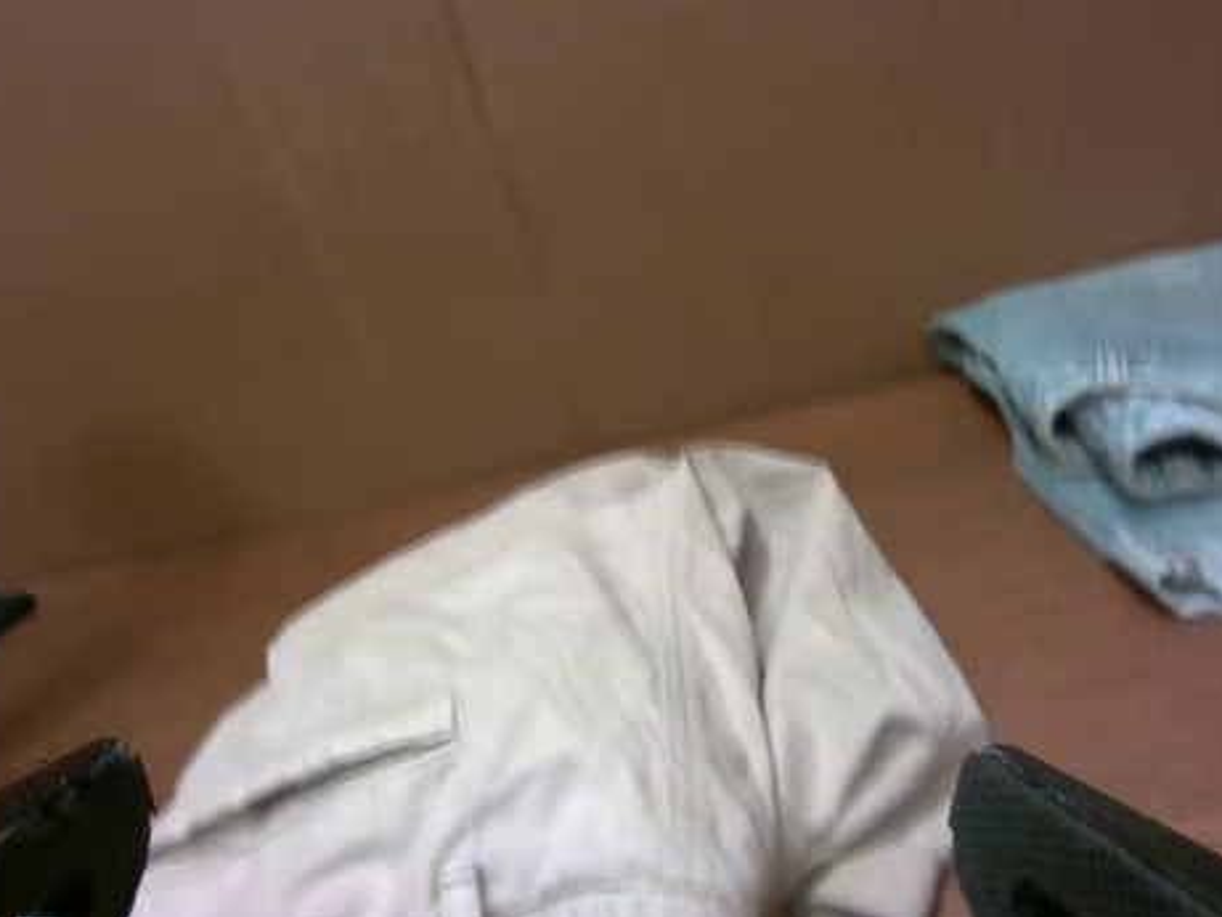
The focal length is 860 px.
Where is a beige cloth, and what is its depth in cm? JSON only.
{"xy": [600, 738], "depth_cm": 24.8}
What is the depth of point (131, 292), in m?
0.63
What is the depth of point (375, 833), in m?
0.25
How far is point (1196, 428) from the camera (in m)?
0.35
